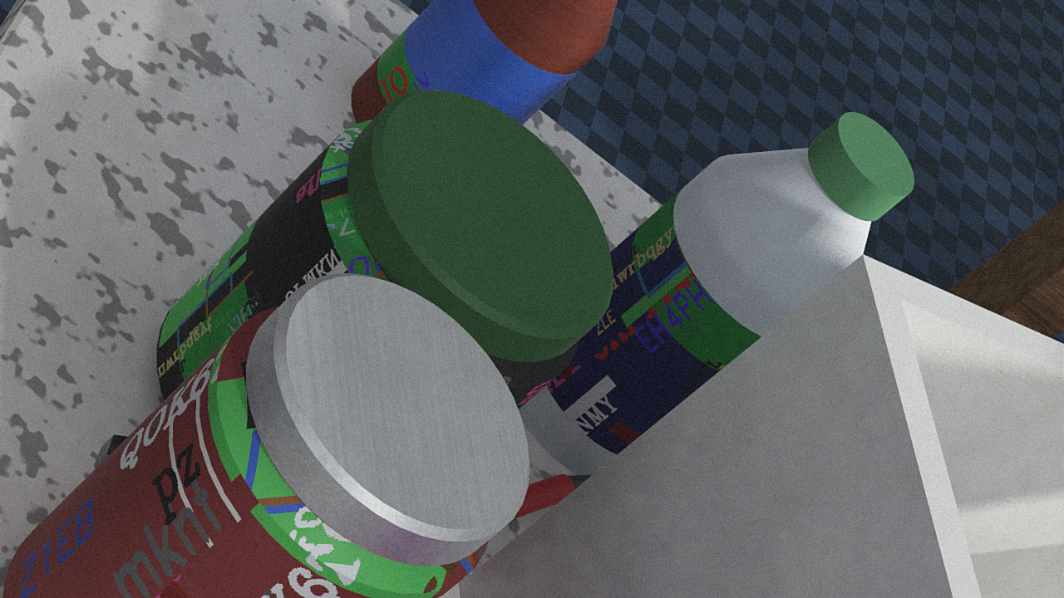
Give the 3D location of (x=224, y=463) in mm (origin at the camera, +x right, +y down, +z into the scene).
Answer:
(-68, 36, 580)

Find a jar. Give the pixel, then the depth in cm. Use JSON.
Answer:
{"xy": [301, 464], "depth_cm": 57.0}

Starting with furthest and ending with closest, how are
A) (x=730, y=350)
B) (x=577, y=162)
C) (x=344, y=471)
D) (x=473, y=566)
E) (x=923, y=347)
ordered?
(x=577, y=162) > (x=730, y=350) > (x=923, y=347) > (x=473, y=566) > (x=344, y=471)

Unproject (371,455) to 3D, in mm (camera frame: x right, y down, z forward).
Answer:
(-35, 34, 576)

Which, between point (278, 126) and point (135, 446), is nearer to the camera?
point (135, 446)

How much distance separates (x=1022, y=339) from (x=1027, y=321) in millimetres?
1989

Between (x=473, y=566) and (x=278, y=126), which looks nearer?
(x=473, y=566)

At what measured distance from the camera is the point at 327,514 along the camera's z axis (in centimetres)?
57.3

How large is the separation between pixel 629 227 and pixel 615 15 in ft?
6.462

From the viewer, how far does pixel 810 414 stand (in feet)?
2.162

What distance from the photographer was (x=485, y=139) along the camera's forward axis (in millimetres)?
703

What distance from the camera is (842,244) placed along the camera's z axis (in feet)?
2.523

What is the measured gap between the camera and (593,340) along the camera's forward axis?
801mm

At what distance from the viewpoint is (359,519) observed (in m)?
0.572

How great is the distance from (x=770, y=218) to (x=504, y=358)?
0.124 m

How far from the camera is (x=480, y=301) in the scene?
2.170ft

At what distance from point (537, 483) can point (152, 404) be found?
13.2 centimetres

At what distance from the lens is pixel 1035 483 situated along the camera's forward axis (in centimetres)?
73.6
